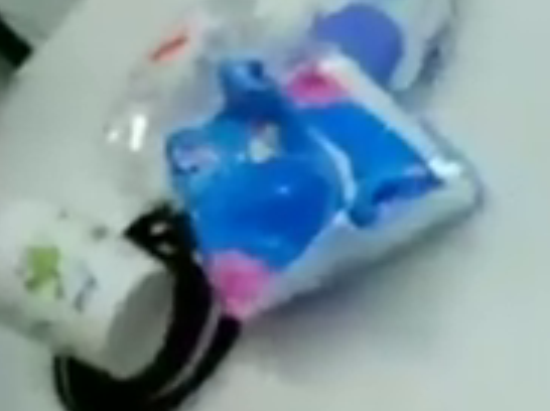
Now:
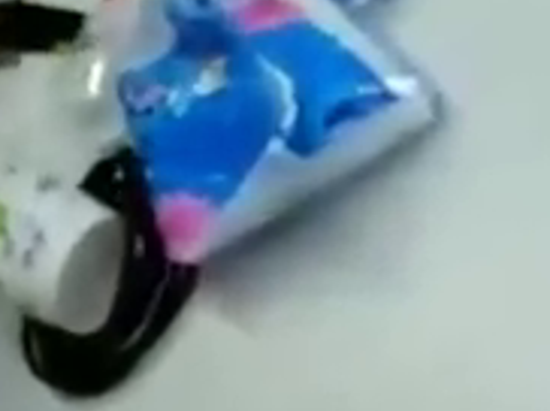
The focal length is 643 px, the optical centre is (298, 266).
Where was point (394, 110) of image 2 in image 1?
[440, 192]
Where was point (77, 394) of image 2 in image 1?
out of view
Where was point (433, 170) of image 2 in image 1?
[473, 249]
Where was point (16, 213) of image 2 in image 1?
[68, 257]
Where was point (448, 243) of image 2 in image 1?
[486, 315]
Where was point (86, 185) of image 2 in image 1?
[130, 236]
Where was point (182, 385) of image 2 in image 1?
out of view
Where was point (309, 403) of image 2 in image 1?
out of view
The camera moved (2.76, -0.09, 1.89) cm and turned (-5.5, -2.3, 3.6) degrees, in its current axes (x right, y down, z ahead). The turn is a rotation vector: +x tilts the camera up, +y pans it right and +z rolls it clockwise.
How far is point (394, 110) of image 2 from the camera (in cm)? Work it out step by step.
Same point in image 1: (440, 192)
Lens distortion: small
Without the rotation = (440, 192) rotated by (5.5, 2.3, -3.6) degrees = (463, 118)
Disparity in x = 463 − 394 = 69 px
Pixels from centre = 463 − 298 = 165 px
Depth = (focal length × move right − pixels from centre × move ahead) / disparity = (643 × 2.76 − 165 × 1.89) / 69 = (1774.68 − 311.85) / 69 = 1462.83 / 69 = 21.2 cm
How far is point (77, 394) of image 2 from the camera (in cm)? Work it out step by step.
Same point in image 1: out of view, so can't triangulate
Depth by eye ≈ 26.1 cm
